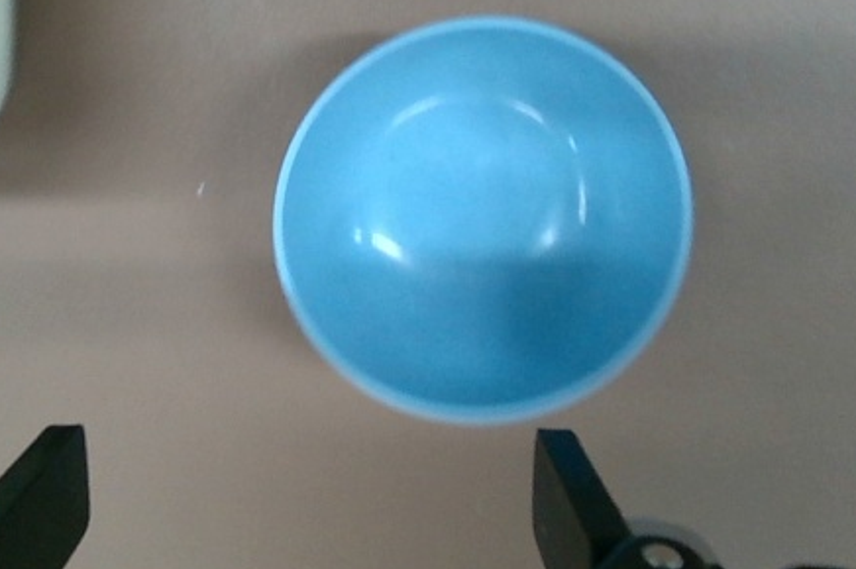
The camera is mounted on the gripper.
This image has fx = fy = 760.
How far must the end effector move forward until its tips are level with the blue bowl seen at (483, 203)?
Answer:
10.9 centimeters
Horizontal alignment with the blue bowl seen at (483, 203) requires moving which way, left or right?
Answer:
Right
